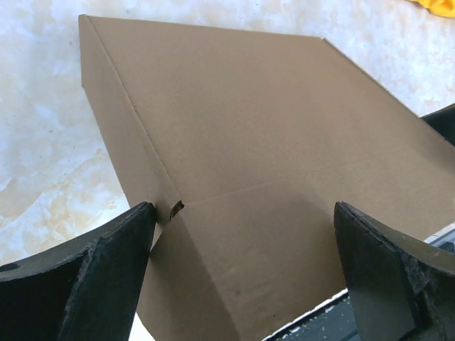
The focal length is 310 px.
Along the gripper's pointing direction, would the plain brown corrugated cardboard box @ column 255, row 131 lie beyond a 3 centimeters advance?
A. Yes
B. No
A
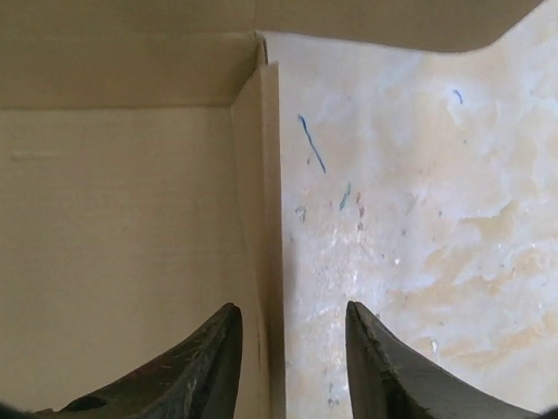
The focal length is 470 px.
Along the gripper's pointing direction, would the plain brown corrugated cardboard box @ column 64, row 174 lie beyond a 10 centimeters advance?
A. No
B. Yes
A
